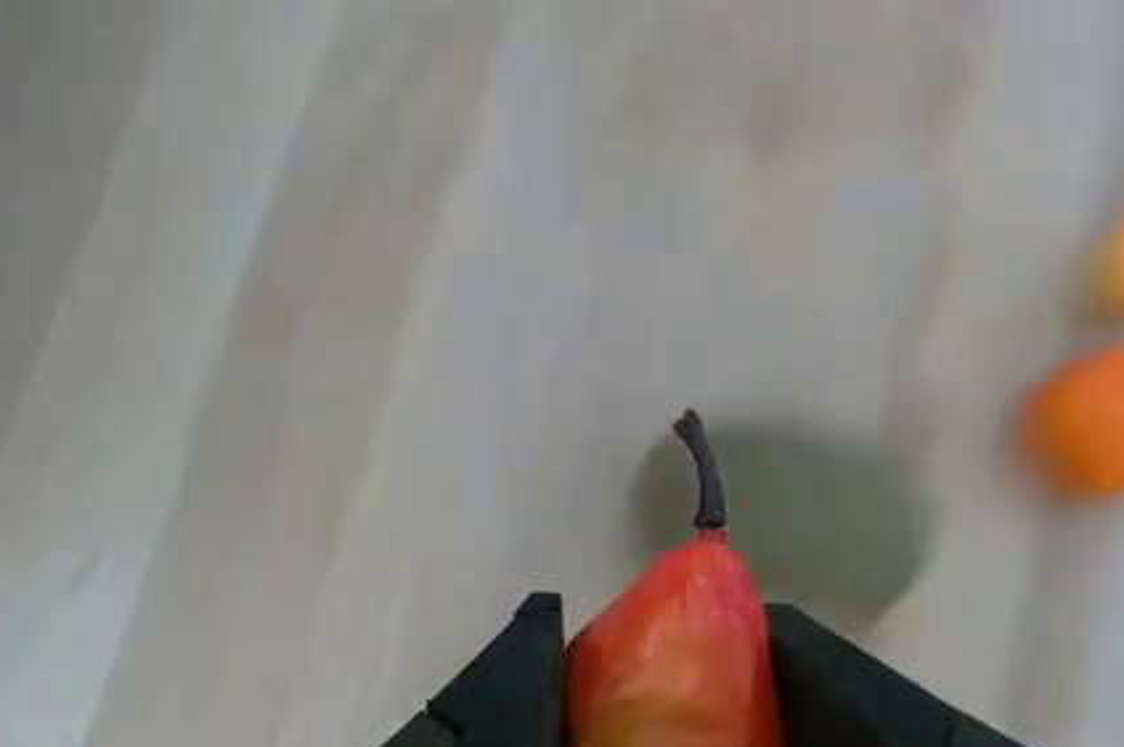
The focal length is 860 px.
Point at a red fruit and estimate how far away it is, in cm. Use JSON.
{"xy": [672, 719], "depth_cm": 8.6}
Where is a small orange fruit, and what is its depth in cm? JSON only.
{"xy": [1106, 422], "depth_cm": 22.2}
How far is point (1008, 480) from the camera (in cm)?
24.4
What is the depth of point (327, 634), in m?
0.23
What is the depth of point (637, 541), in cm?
23.5
